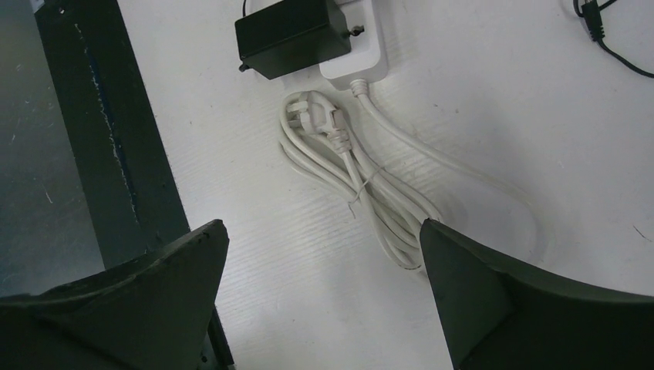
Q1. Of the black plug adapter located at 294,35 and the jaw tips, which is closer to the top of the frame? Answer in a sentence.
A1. The black plug adapter located at 294,35 is closer to the top edge than the jaw tips.

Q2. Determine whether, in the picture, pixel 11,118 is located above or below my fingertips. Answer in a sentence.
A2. Pixel 11,118 appears above the fingertips in the picture.

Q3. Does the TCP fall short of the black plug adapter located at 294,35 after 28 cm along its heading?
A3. No.

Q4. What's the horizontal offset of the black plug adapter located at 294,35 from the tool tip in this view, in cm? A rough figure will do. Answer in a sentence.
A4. The lateral offset of the black plug adapter located at 294,35 from the gripper fingertips is 2 cm left.

